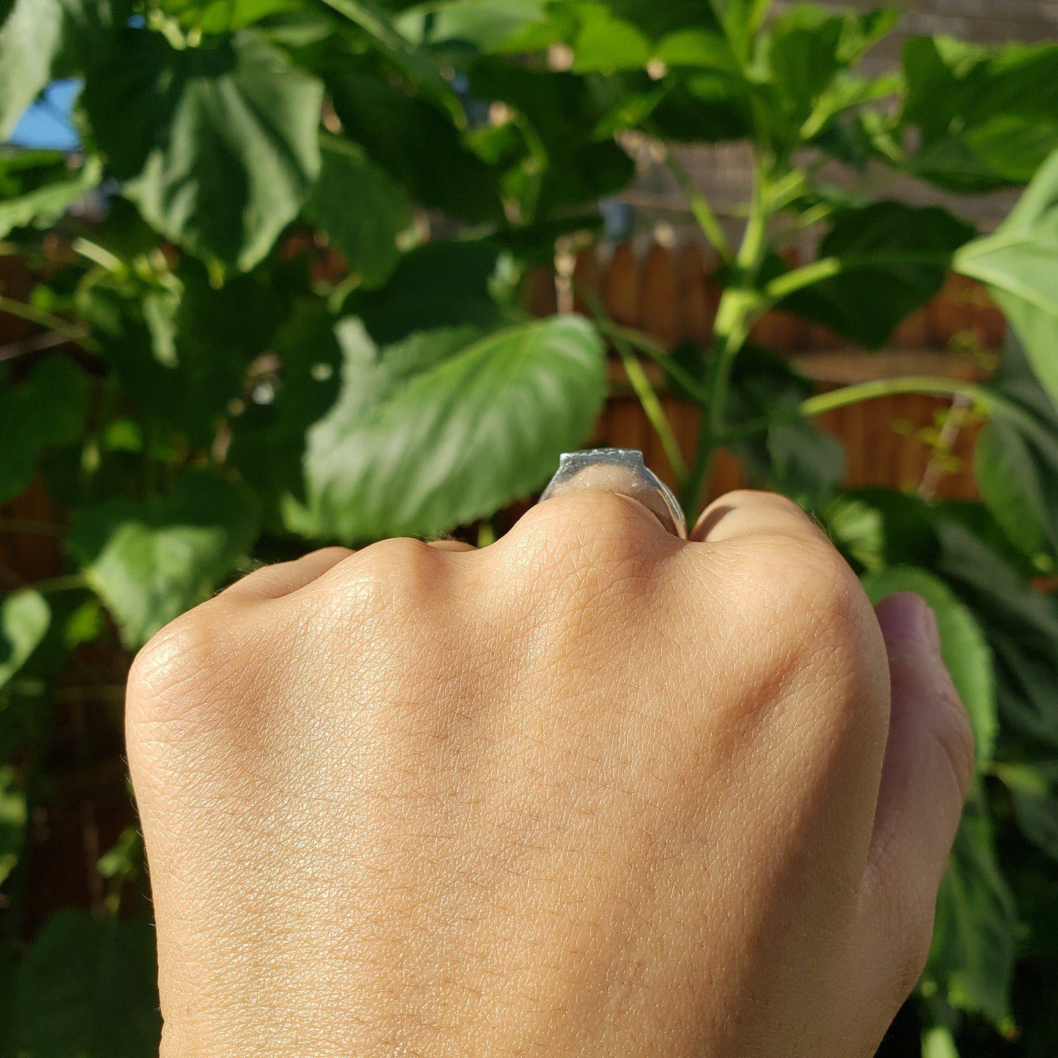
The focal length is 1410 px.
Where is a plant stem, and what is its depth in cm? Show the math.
Pixel: (730, 333)
Edges: (689, 520), (765, 165)
Size in the image = √((765 − 689)² + (520 − 165)²) = 363 px
Physical size ≈ 25.9 cm
Distance from the camera = focal length × physical size ÷ size in the image = 1410 × 25.9 ÷ 363 = 100.6 cm
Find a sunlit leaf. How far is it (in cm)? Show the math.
Pixel: (447, 427)
Edges: (291, 504), (602, 354)
Size in the image = √((602 − 291)² + (504 − 354)²) = 345 px
Physical size ≈ 19.5 cm
Distance from the camera = focal length × physical size ÷ size in the image = 1410 × 19.5 ÷ 345 = 79.7 cm
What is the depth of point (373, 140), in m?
0.91
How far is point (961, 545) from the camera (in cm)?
103.7
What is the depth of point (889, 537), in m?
1.06
